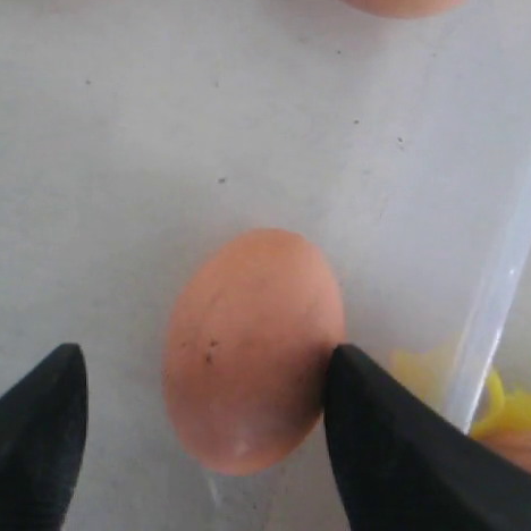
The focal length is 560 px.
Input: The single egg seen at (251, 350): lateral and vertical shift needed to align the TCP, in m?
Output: 0.008 m to the right, then 0.008 m up
